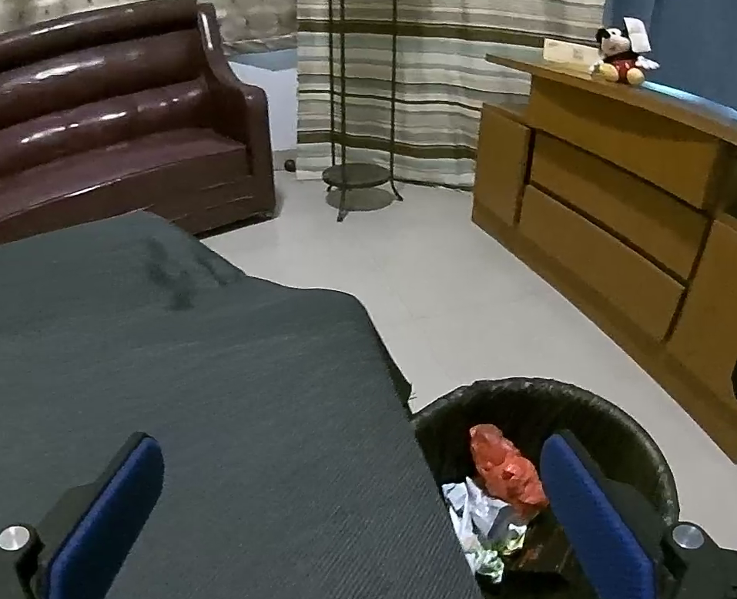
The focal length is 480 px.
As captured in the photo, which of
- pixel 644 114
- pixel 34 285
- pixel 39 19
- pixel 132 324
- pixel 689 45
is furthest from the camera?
pixel 39 19

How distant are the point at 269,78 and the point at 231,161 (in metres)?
0.708

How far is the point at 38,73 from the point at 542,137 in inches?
75.67

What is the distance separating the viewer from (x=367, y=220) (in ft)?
5.930

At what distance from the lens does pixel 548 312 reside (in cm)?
132.1

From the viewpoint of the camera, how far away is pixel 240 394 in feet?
0.846

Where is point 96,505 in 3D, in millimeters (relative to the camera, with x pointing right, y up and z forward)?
(-51, -39, 73)

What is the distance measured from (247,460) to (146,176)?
148.9 cm

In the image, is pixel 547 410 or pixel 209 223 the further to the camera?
pixel 209 223

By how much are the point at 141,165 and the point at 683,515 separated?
183.7 cm

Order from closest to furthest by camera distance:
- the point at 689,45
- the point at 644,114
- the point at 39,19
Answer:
the point at 644,114 → the point at 689,45 → the point at 39,19

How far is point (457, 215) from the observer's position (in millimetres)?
1863

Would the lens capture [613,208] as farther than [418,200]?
No

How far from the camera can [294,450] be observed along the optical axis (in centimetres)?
22.6

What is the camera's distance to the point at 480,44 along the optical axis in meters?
1.678

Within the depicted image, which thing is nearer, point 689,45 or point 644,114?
point 644,114

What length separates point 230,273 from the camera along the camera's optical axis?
1.518 feet

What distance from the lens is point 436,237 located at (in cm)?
169.7

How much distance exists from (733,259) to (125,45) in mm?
2221

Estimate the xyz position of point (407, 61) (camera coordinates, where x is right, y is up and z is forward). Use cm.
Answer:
(16.8, 100.5, 182.4)

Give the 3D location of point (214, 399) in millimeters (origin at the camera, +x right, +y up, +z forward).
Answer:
(-86, -56, 253)

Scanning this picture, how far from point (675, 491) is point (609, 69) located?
1.156 m

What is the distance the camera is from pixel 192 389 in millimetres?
260
